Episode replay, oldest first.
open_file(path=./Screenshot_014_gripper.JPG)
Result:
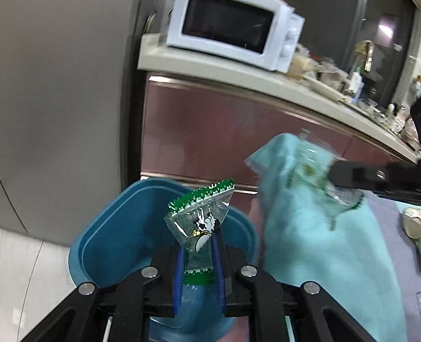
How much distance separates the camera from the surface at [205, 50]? 61.0 cm
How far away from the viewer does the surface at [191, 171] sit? 67.8 cm
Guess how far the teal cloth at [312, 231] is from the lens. 22.7 cm
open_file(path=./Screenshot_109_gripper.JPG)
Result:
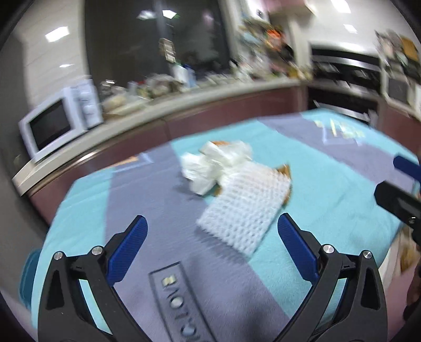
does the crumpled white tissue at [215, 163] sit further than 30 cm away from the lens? No
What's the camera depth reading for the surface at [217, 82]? 125.3 cm
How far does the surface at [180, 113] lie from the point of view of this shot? 69.1 cm
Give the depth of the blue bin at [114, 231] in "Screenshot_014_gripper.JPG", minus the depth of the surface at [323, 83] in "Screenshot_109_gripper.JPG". -91.1 cm
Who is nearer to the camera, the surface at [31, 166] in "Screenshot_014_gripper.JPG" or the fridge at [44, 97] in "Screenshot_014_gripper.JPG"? The fridge at [44, 97] in "Screenshot_014_gripper.JPG"
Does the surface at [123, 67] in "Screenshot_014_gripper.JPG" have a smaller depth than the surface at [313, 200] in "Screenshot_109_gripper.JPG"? No
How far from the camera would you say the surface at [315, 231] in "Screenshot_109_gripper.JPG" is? 15.5 cm
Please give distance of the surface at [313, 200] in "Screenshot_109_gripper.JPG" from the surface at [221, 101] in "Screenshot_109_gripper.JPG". 74.7 cm
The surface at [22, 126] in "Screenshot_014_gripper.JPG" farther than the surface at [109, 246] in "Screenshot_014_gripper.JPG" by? 14.2 cm
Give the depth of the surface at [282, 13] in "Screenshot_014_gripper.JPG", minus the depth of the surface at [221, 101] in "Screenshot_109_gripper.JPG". -31.6 cm
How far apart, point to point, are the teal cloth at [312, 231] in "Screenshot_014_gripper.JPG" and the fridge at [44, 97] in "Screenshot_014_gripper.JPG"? 61.1 cm
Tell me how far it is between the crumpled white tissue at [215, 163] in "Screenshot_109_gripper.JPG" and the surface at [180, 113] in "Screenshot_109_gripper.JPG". 54.4 cm
